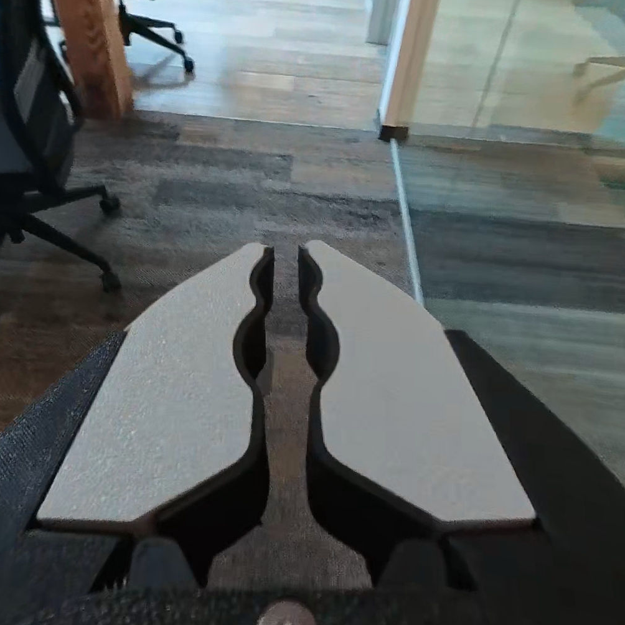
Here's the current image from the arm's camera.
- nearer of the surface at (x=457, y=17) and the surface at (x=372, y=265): The surface at (x=457, y=17)
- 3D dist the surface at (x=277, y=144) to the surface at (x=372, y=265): 0.82m
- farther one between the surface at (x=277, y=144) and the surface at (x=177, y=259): The surface at (x=277, y=144)
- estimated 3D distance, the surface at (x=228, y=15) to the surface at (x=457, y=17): 2.22m
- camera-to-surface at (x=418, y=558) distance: 0.06m
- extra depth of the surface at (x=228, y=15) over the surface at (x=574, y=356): 1.56m
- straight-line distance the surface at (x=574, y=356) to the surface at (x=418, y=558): 1.69m
